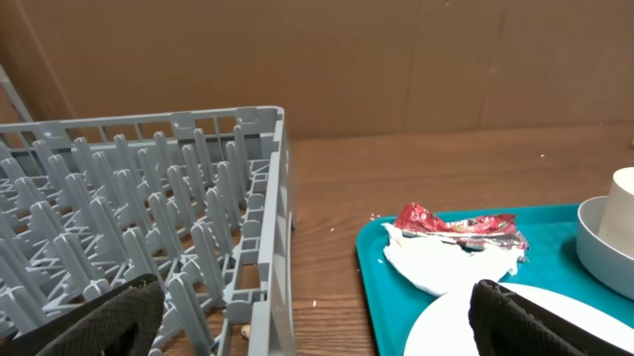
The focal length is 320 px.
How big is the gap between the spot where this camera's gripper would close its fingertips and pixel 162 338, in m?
0.229

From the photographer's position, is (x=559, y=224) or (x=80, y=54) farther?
(x=80, y=54)

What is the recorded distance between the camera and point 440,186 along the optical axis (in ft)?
1.500

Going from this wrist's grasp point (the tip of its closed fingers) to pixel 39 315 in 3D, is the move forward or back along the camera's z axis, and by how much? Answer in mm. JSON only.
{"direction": "forward", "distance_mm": 113}

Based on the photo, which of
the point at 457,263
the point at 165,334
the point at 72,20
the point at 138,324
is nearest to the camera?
the point at 138,324

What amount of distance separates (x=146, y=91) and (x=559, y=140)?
2.436ft

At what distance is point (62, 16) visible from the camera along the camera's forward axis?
51.2 cm

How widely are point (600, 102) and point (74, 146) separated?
85.4 cm

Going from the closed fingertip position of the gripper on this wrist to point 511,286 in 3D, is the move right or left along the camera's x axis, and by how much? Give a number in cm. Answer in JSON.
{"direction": "right", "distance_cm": 16.9}

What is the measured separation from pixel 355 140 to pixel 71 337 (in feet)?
1.859

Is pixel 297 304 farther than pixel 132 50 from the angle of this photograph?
No

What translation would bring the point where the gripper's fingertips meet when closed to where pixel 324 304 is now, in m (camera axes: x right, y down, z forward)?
(0.007, 0.081, 0.199)

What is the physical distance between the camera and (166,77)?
0.564m

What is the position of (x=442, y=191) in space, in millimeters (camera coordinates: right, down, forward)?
(172, 17, 444)

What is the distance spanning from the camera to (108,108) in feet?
1.939

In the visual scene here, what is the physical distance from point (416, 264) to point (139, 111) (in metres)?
0.558

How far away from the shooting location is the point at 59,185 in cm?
37.9

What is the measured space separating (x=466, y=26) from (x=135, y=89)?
0.582 metres

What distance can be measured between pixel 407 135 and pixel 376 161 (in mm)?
126

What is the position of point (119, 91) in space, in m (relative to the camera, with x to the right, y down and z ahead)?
(-0.359, -0.158, 0.576)

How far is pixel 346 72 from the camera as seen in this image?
0.562 m

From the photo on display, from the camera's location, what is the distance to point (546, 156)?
516 mm

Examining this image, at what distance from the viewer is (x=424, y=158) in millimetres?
532

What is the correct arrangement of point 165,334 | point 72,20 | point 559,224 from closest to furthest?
point 165,334, point 559,224, point 72,20

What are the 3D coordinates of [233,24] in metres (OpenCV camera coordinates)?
(-0.138, -0.251, 0.520)

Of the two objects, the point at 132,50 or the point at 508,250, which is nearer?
the point at 508,250

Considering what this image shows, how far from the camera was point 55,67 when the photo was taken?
0.554 meters
